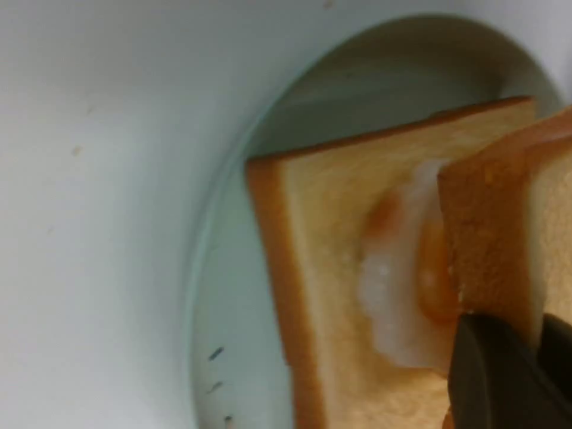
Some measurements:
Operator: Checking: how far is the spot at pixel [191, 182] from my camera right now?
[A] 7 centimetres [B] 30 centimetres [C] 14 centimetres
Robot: C
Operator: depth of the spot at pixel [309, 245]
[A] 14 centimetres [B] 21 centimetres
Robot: A
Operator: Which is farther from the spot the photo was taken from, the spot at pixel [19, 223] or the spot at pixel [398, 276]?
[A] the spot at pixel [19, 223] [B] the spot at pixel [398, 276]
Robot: B
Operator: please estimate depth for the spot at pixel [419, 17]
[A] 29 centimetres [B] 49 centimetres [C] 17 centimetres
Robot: C
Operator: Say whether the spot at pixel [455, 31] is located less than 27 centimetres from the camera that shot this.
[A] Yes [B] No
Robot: A
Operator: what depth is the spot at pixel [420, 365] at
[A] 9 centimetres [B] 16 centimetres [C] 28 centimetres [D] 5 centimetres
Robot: B
